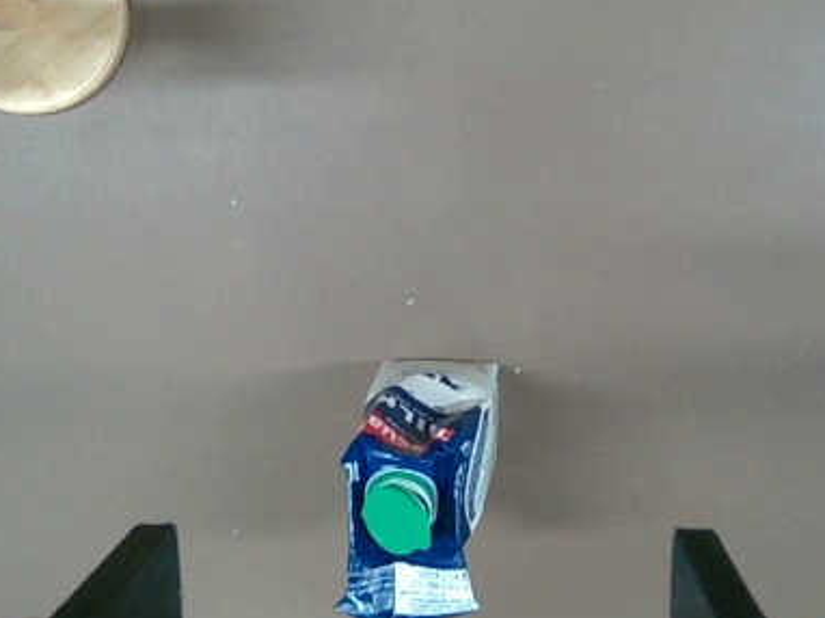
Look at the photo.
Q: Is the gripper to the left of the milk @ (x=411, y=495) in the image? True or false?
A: false
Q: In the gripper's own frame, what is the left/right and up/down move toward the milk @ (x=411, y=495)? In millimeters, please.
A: left: 18 mm, down: 54 mm
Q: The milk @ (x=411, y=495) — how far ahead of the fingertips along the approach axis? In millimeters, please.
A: 189 mm
